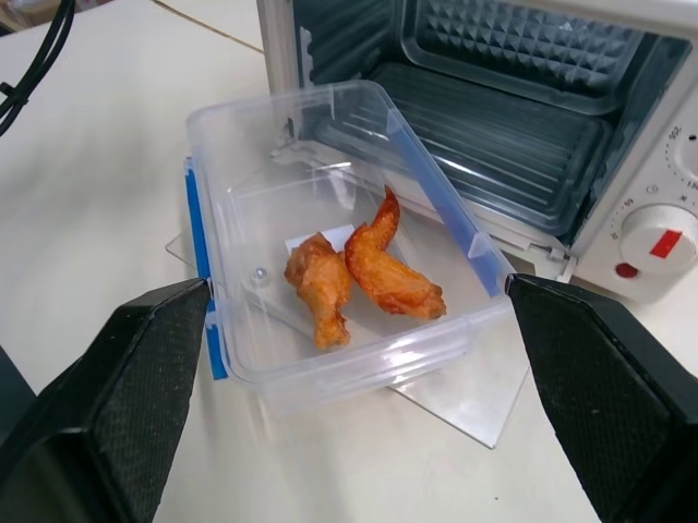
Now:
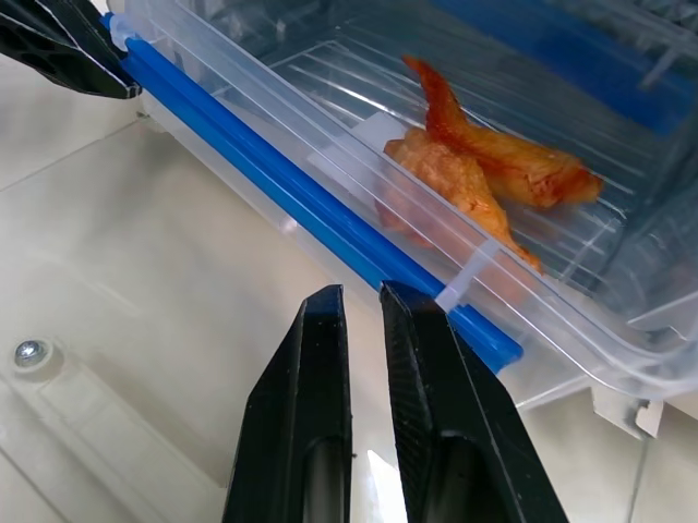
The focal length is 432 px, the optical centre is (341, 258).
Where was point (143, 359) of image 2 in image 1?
hidden
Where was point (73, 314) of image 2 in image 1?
[260, 266]
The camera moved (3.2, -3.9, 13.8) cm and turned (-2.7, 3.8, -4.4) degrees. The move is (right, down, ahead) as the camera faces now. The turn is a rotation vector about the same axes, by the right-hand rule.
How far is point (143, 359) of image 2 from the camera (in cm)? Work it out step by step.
Same point in image 1: hidden, so can't triangulate
Depth by eye ≈ 17.2 cm
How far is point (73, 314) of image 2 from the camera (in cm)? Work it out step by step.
Same point in image 1: (260, 266)
Lens distortion: small
With the camera's turn undone = (260, 266) rotated by (2.7, -3.8, 4.4) degrees = (230, 238)
Shift in x = 230 - 73 = 157 px
Pixels from centre = 230 - 341 = -111 px
Depth = (focal length × move right - pixels from centre × move ahead) / shift = (432 × 3.2 - (-111) × 13.8) / 157 = (1382.4 - (-1531.8)) / 157 = 2914.2 / 157 = 18.6 cm
